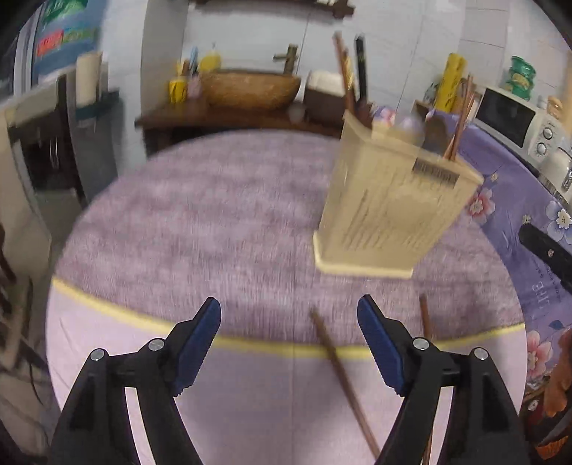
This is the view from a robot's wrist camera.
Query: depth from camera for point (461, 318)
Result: The camera sees point (461, 318) at a depth of 8.5 inches.
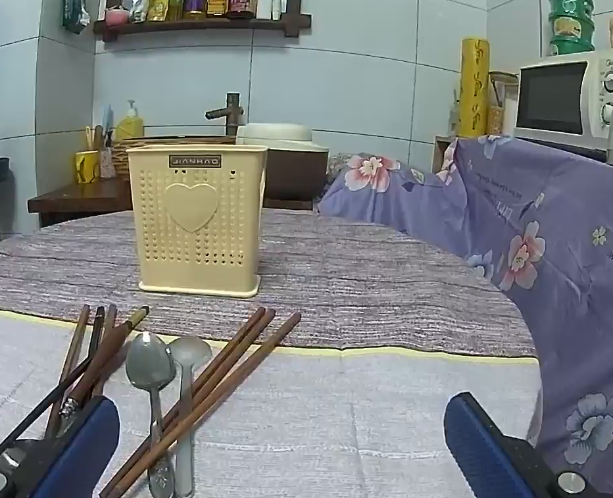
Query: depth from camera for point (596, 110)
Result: The camera sees point (596, 110) at a depth of 27.2 inches.
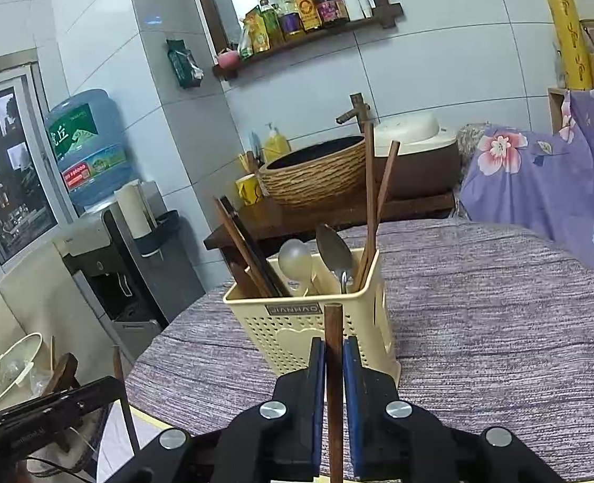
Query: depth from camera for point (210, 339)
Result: The camera sees point (210, 339) at a depth of 20.6 inches.
